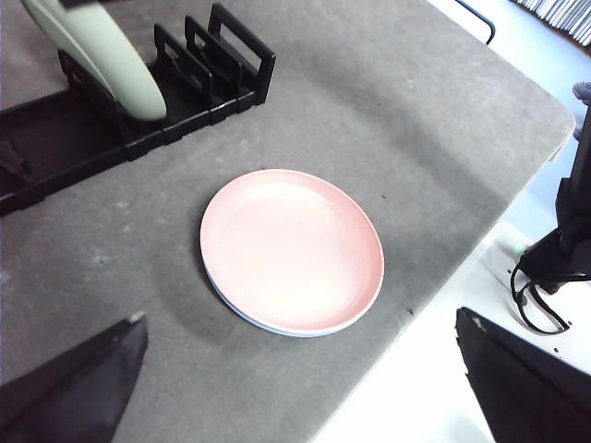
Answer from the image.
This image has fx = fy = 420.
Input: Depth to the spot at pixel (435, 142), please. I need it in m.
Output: 0.658 m or so.
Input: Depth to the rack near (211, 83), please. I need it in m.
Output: 0.490 m or so.
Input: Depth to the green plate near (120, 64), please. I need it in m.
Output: 0.352 m or so.
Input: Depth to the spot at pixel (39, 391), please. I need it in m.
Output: 0.081 m or so.
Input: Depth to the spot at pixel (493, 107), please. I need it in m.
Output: 0.760 m or so.
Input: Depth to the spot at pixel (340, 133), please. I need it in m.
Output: 0.610 m or so.
